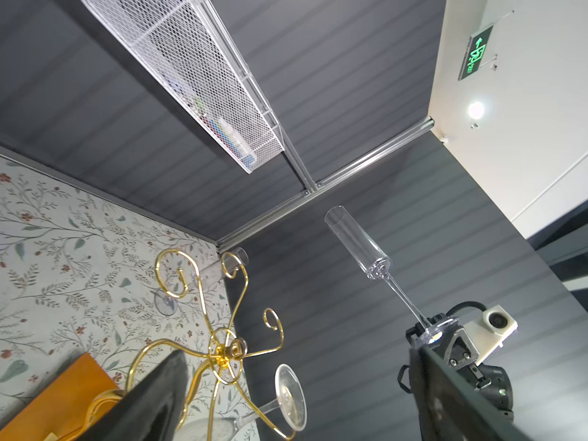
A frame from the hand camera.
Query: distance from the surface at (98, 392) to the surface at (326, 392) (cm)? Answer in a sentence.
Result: In the real scene, the surface at (98, 392) and the surface at (326, 392) are separated by 59.2 centimeters, point to point.
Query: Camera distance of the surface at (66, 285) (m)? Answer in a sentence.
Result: The distance from the camera to the surface at (66, 285) is 0.468 meters.
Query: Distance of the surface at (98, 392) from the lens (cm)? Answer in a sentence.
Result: The surface at (98, 392) sits 41.8 centimeters from the camera.
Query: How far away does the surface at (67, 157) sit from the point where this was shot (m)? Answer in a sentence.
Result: From where the picture was taken, the surface at (67, 157) is about 0.564 meters away.
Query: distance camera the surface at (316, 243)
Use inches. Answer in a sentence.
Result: Along the camera's viewing axis, the surface at (316, 243) is 36.5 inches out.
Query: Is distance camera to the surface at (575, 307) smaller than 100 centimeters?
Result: yes
